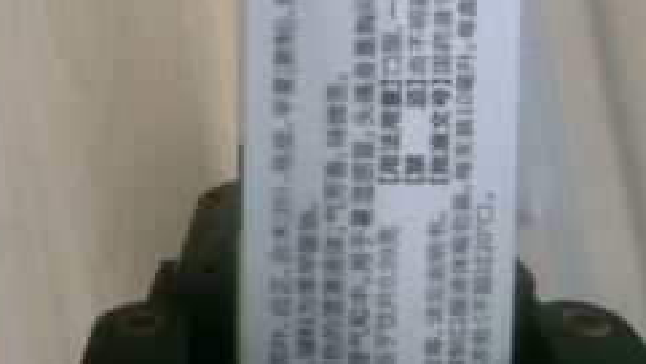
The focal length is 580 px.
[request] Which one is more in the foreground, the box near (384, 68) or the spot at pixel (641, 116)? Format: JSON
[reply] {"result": "box near (384, 68)"}
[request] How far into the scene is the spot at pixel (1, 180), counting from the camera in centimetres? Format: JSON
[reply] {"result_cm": 24.6}
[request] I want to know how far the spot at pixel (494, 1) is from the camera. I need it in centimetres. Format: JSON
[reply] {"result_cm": 6.8}
